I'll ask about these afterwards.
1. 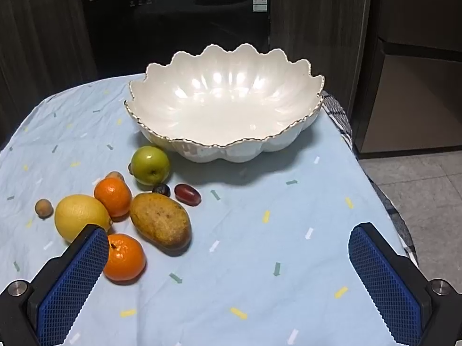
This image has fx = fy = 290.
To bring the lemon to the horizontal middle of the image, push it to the right.
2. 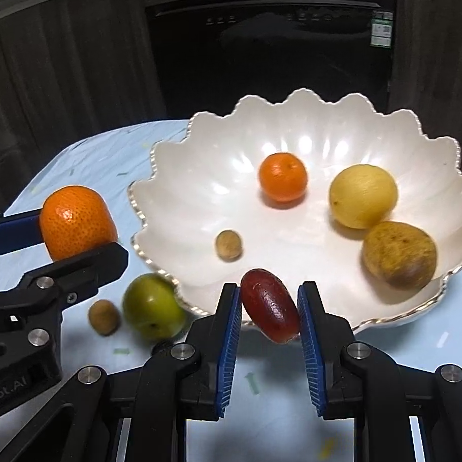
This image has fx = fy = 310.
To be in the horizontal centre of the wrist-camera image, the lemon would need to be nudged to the left.
